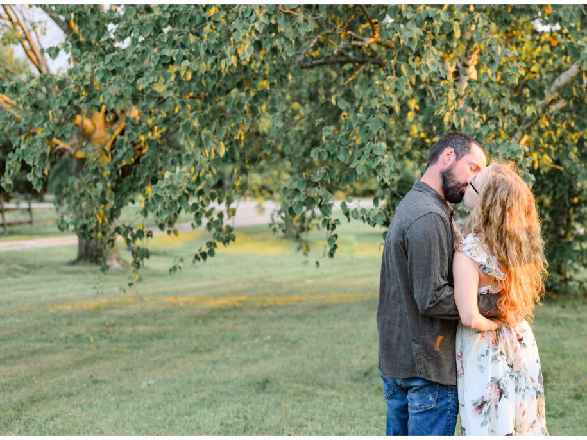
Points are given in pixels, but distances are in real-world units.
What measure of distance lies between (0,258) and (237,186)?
12.4m

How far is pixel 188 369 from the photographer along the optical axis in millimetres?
6830

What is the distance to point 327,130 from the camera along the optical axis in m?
4.34

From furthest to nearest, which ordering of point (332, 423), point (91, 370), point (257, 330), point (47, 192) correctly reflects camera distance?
point (47, 192)
point (257, 330)
point (91, 370)
point (332, 423)

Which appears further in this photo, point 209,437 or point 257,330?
point 257,330

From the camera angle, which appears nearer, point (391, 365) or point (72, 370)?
point (391, 365)

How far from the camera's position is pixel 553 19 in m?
4.89

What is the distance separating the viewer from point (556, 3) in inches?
188

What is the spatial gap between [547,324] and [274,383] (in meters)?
4.93

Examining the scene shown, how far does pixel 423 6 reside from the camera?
4.34 meters

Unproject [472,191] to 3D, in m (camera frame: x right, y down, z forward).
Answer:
(0.74, -0.12, 2.56)

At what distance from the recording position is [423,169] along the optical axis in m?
4.25

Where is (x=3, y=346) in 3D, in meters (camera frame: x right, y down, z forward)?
(-3.76, 1.63, 8.09)

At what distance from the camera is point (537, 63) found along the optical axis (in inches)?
253

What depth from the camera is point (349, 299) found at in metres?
11.5

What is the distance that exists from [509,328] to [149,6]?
419cm

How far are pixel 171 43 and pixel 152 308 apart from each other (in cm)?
702

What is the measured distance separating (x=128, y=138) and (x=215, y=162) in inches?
38.8

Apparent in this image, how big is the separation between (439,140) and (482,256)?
1.76 feet

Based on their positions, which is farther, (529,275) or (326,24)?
(326,24)

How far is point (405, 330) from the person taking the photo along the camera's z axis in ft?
8.47

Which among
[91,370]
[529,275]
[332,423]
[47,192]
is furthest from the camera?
[47,192]

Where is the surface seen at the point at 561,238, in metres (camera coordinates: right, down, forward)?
(4.57, 0.32, 10.62)
